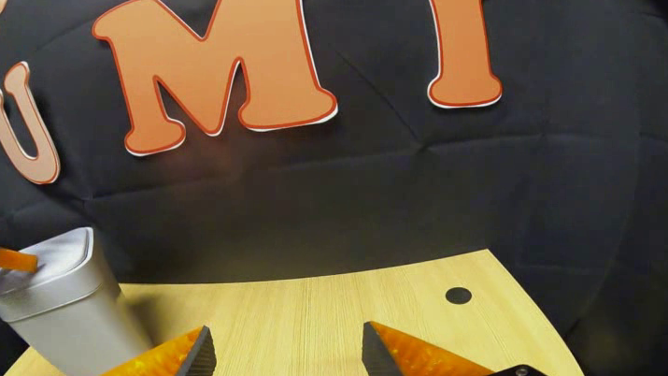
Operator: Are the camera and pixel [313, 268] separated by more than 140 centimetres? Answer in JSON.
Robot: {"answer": false}
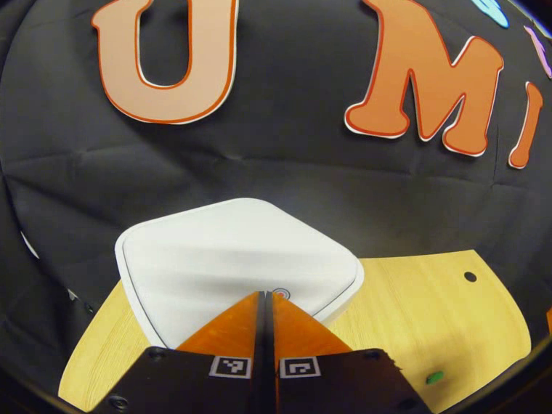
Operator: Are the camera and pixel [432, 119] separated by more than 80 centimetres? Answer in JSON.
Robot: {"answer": false}
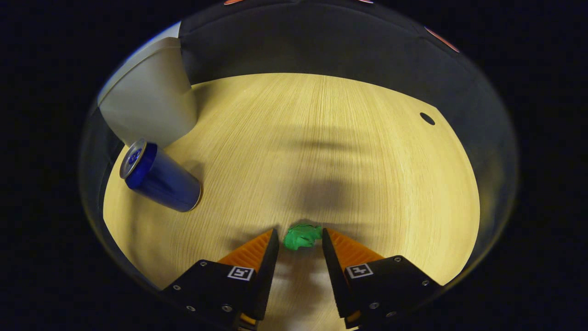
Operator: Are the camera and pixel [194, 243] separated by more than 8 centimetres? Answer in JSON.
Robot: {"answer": true}
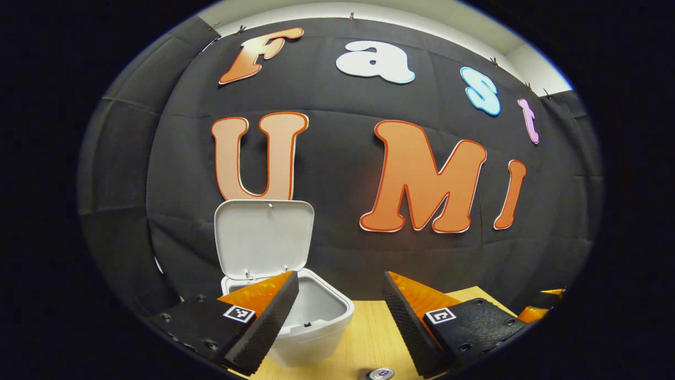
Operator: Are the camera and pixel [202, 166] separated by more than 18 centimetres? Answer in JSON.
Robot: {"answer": true}
